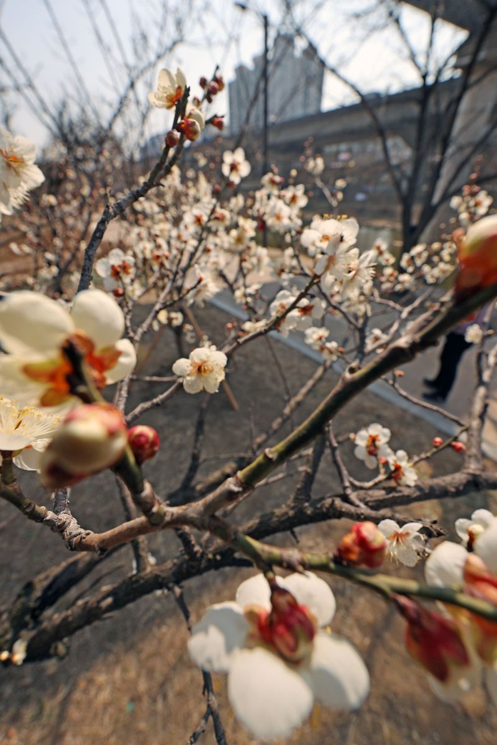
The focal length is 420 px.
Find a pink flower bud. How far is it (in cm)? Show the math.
Pixel: (84, 444)
Opposite edges: (43, 483), (120, 411)
Apparent size = √((120 - 43)² + (483 - 411)²) = 105 px
Physical size ≈ 1.1 cm
Distance from the camera = focal length × physical size / apparent size = 420 × 1.1 / 105 = 4.4 cm
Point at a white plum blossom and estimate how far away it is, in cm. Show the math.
Pixel: (279, 654)
Opposite edges: (212, 606), (355, 708)
Apparent size = √((355 - 212)² + (708 - 606)²) = 176 px
Physical size ≈ 2.4 cm
Distance from the camera = focal length × physical size / apparent size = 420 × 2.4 / 176 = 5.7 cm
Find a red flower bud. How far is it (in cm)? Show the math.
Pixel: (432, 639)
Opposite edges: (398, 595), (455, 667)
Apparent size = √((455 - 398)² + (667 - 595)²) = 92 px
Physical size ≈ 1.2 cm
Distance from the camera = focal length × physical size / apparent size = 420 × 1.2 / 92 = 5.5 cm
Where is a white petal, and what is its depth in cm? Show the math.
Pixel: (268, 694)
Opposite edges: (237, 652), (292, 730)
Apparent size = √((292 - 237)² + (730 - 652)²) = 95 px
Physical size ≈ 1.2 cm
Distance from the camera = focal length × physical size / apparent size = 420 × 1.2 / 95 = 5.3 cm
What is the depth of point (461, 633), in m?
0.056
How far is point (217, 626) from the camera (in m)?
0.060
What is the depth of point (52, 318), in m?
0.047
